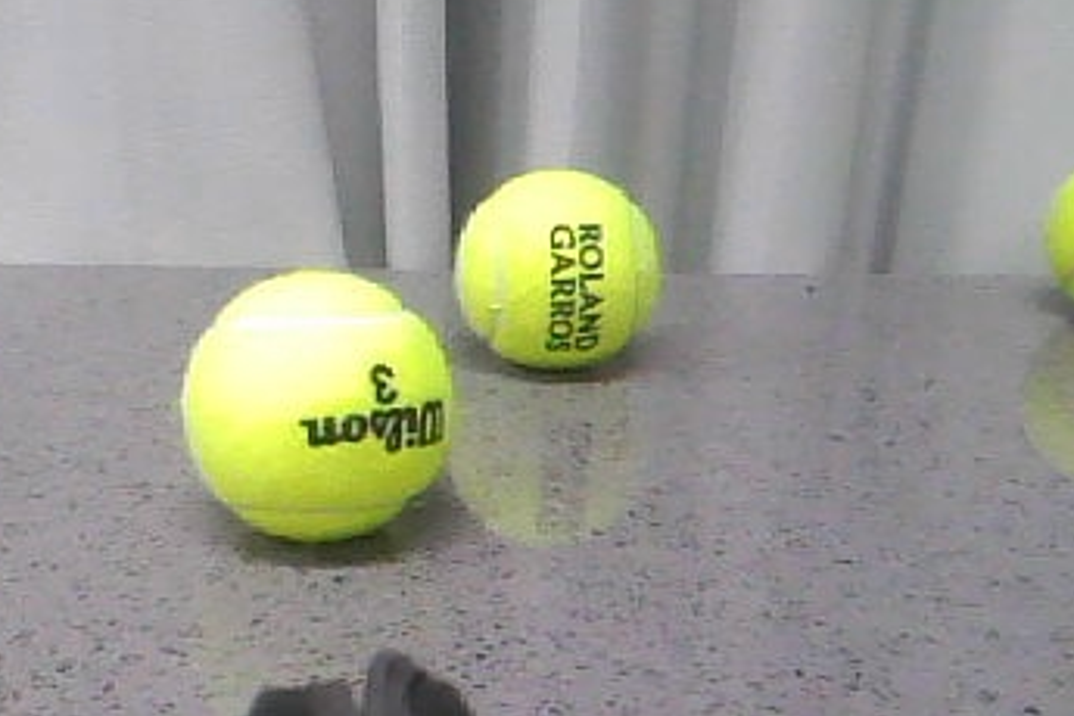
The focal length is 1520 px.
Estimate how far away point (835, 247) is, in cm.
64.8
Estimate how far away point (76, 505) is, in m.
0.416
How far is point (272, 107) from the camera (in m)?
0.629
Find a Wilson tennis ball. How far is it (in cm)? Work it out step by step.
Location: (312, 403)
Opposite edges: (317, 272), (317, 540)
Span in pixels = 540 − 272 = 268 px
Physical span ≈ 6.6 cm
Depth = focal length × physical span / span in pixels = 1520 × 6.6 / 268 = 37.4 cm
